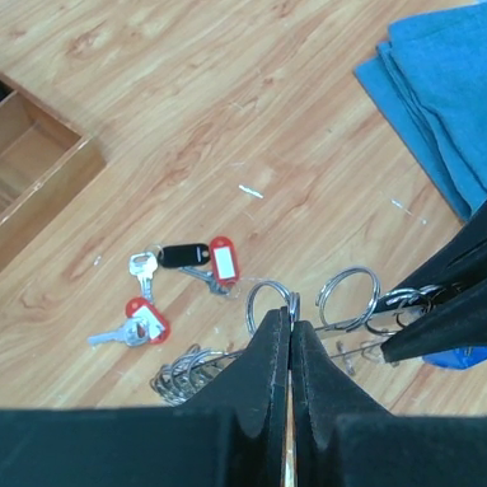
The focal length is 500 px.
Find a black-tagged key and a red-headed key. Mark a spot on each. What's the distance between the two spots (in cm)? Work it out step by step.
Black-tagged key: at (173, 256), depth ≈ 45.1 cm
Red-headed key: at (224, 254), depth ≈ 45.5 cm
Difference in the image plane ≈ 4.6 cm
Depth difference = 45.5 − 45.1 = 0.4 cm
Distance = √(difference in the image plane² + depth difference²) = √(4.6² + 0.4²) = 4.6 cm
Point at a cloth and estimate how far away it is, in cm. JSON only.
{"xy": [469, 80], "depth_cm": 52.3}
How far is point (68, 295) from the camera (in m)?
0.437
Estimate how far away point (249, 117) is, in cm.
51.5
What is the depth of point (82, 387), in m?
0.410
